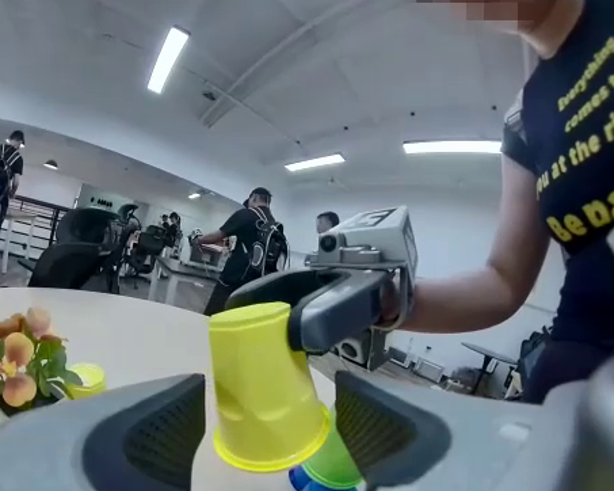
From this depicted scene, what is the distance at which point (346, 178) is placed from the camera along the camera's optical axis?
4510mm

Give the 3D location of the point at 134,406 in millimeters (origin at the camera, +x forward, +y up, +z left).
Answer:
(36, -47, 50)

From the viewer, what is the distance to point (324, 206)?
4.912 meters

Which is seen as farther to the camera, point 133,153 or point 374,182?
point 374,182

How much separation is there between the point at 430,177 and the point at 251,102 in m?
3.385

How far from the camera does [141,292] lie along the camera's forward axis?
8.172ft

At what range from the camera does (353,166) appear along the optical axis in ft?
13.435

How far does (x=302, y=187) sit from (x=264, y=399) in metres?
5.563

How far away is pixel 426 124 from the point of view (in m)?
2.651

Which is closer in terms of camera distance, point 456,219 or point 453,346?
point 453,346

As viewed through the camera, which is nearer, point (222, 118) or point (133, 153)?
point (133, 153)

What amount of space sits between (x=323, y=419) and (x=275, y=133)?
173.46 inches

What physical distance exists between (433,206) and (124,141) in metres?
5.553

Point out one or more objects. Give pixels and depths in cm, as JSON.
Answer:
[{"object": "cup", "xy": [262, 387], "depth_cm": 7.3}]

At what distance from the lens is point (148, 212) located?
3504mm

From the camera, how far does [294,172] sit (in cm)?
487.4

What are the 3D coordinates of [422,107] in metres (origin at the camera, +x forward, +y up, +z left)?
(2.433, 1.862, -1.579)

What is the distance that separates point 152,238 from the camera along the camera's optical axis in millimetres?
2785
